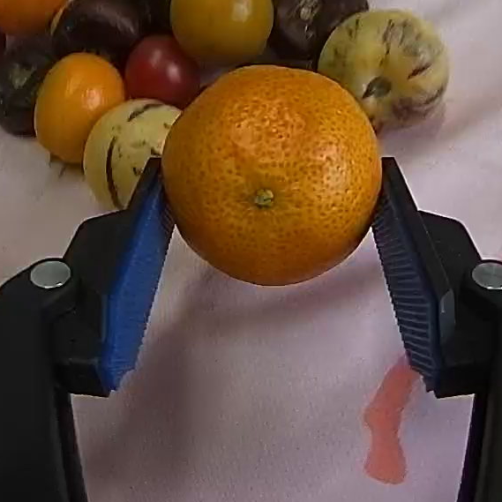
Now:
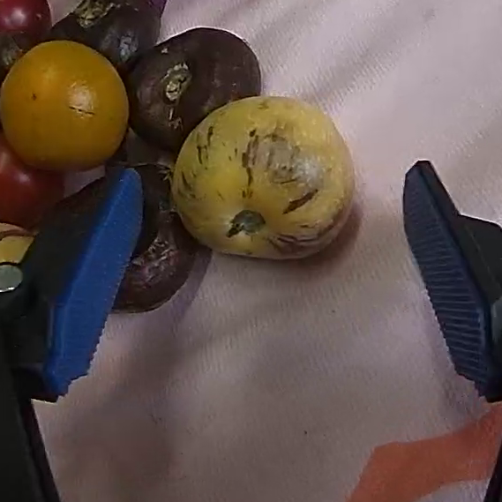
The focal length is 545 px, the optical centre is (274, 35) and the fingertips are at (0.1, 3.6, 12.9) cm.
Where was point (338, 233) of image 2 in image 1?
[438, 105]
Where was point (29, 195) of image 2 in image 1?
[177, 85]
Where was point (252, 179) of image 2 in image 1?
[389, 50]
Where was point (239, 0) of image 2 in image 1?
out of view
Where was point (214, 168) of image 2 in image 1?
[362, 42]
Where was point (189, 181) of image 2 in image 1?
[341, 52]
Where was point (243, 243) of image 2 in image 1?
[371, 105]
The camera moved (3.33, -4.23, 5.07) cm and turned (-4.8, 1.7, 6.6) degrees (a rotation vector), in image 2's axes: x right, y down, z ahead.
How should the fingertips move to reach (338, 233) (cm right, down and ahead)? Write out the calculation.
Same point in image 1: (438, 105)
Lens distortion: significant, but it mostly cancels in the depth
With the camera's turn undone = (438, 105) rotated by (4.8, -1.7, -6.6) degrees = (424, 41)
Shift in y = 41 - 233 = -192 px
Pixels from centre = 41 - 35 = 6 px
Depth = (focal length * move down - pixels from centre * move ahead) / shift = (545 * (-4.23) - 6 * 5.07) / (-192) = (-2305.35 - 30.42) / (-192) = -2335.77 / (-192) = 12.2 cm
Right of the camera ≈ 1.5 cm
Down from the camera ≈ 4.7 cm
Offset = (right, down, depth) - fingertips = (1.5, 4.7, 12.2) - (0.1, 3.6, 12.9) = (1.4, 1.1, -0.7) cm
Between the fingers? yes
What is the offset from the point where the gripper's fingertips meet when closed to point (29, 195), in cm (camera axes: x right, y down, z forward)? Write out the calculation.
Same point in image 1: (177, 85)
Lens distortion: too large to triangulate
Estimated depth ≈ 14.4 cm
Right of the camera ≈ -7.2 cm
Down from the camera ≈ 4.7 cm
Offset = (right, down, depth) - fingertips = (-7.2, 4.7, 14.4) - (0.1, 3.6, 12.9) = (-7.3, 1.1, 1.5) cm
Between the fingers? no
